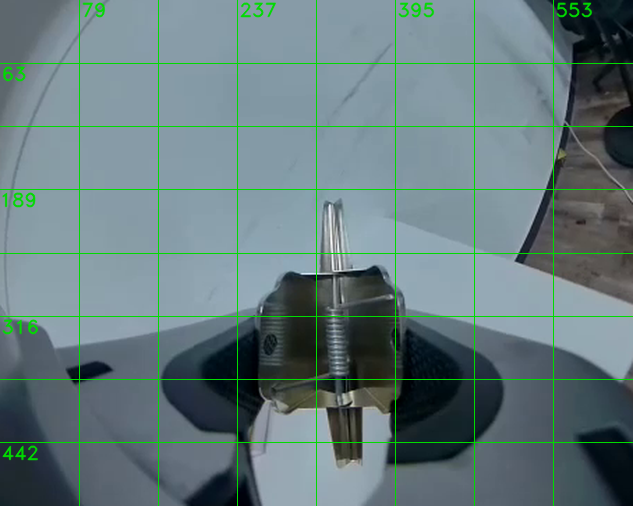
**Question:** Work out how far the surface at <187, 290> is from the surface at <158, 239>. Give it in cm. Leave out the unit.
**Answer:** 17.8

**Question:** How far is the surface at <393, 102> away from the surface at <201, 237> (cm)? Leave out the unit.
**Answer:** 69.6

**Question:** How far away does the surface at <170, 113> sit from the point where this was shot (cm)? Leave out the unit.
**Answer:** 44.6

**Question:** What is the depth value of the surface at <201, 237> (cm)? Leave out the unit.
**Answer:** 56.8

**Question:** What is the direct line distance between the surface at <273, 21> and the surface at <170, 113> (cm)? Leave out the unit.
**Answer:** 40.9

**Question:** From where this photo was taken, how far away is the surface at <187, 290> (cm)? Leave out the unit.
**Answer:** 61.4

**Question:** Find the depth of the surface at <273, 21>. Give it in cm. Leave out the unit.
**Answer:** 38.2

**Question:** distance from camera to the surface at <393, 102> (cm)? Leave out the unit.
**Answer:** 49.9

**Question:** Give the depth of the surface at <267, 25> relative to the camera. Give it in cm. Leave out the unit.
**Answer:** 38.6

